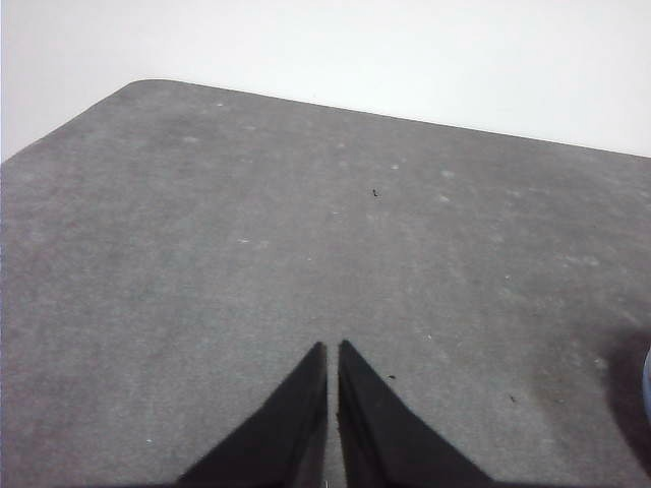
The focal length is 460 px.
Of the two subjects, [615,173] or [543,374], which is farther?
[615,173]

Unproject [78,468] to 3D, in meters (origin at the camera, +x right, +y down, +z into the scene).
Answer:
(-0.112, 0.099, 0.204)

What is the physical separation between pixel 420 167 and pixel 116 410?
0.438m

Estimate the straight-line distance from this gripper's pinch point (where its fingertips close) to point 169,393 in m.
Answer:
0.156

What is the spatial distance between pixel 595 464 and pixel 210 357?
0.719ft

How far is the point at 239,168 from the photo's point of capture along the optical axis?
1.595 feet

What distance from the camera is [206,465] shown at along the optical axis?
0.071 metres

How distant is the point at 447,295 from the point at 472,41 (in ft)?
1.515

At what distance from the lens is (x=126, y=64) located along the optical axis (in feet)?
2.241

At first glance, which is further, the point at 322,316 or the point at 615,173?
the point at 615,173

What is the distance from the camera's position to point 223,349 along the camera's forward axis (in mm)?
275

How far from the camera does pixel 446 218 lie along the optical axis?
46.5cm

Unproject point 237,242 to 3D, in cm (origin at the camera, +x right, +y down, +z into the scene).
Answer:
(-7.7, -0.2, 37.0)

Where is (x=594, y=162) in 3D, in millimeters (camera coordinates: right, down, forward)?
(387, -122, 688)

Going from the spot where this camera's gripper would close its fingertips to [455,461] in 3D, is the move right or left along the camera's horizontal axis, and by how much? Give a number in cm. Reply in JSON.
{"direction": "right", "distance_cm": 1.8}

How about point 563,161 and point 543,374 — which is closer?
point 543,374

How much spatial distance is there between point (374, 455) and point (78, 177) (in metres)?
0.428

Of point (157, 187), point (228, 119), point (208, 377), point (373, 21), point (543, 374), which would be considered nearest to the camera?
point (208, 377)

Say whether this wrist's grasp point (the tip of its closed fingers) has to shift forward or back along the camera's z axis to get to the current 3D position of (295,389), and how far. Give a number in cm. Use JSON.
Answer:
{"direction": "back", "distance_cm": 2.8}

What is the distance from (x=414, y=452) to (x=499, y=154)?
0.644m

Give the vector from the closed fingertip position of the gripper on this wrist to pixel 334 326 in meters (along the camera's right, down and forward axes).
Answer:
(0.000, 0.025, 0.183)

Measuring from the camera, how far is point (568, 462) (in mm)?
247

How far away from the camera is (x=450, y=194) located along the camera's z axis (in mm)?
514

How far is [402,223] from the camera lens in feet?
1.450

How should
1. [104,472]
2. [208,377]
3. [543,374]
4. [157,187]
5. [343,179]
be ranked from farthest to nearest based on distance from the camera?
[343,179] > [157,187] > [543,374] > [208,377] > [104,472]

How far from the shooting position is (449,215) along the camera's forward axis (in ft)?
1.550

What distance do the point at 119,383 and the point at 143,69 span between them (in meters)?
0.579
